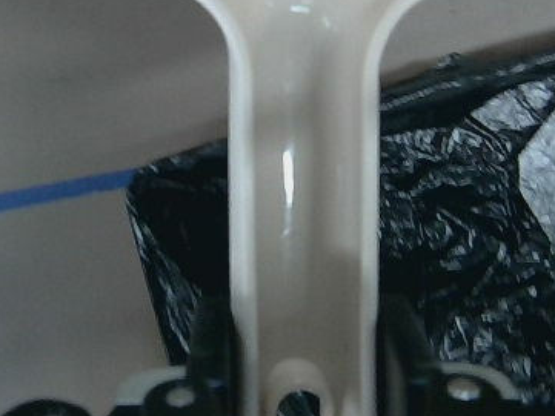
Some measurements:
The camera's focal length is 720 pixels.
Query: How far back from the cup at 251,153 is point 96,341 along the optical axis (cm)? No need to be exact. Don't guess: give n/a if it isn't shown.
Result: n/a
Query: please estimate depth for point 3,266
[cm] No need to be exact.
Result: 38
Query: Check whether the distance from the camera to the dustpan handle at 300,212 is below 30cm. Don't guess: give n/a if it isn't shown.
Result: Yes.
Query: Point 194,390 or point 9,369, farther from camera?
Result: point 9,369
